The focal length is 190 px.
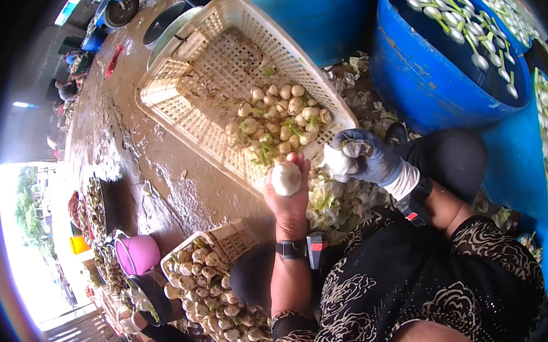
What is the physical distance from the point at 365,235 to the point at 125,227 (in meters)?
1.529

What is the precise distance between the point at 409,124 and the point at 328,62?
1.352ft

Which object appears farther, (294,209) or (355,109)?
(355,109)

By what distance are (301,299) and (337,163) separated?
253 mm

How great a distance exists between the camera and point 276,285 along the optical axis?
0.319m

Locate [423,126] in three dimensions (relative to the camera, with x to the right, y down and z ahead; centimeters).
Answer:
(54.7, -17.8, 54.2)

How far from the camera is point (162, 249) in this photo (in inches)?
37.77

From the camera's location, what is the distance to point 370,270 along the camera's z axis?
22.7 cm

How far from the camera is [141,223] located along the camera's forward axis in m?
1.001

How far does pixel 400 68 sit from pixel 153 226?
1.356m

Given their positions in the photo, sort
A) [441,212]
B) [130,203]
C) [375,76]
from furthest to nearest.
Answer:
[130,203] > [375,76] > [441,212]

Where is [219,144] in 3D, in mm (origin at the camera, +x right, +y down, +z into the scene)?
(-163, -78, 552)

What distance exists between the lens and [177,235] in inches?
35.92

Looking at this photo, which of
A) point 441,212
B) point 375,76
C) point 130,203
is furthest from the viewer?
point 130,203

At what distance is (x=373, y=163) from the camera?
0.840 feet

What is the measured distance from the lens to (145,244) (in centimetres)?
87.2

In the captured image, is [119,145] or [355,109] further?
[119,145]

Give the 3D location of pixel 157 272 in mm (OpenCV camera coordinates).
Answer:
(-600, 492, 732)

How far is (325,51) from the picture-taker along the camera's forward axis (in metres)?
0.662

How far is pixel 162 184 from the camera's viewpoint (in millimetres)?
944

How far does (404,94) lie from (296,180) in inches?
18.25

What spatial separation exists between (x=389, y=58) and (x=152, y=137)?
47.86 inches

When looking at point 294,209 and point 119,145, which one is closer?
point 294,209
